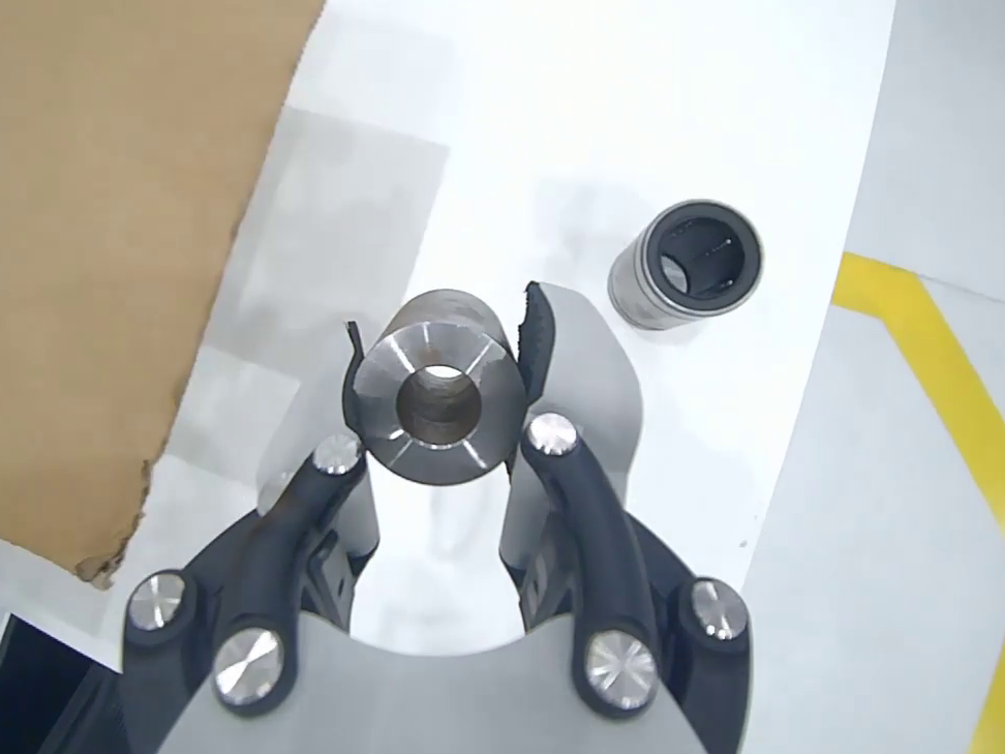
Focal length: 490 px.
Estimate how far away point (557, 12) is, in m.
0.294
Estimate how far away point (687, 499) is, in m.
0.264
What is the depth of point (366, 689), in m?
0.057
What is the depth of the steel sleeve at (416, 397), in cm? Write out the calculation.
Physical span ≈ 3.3 cm
Edge pixels: (360, 419), (514, 361)
Apparent span = sqrt((514 - 360)^2 + (419 - 361)^2) = 165 px
Distance from the camera = focal length * physical span / apparent span = 490 * 3.3 / 165 = 9.8 cm
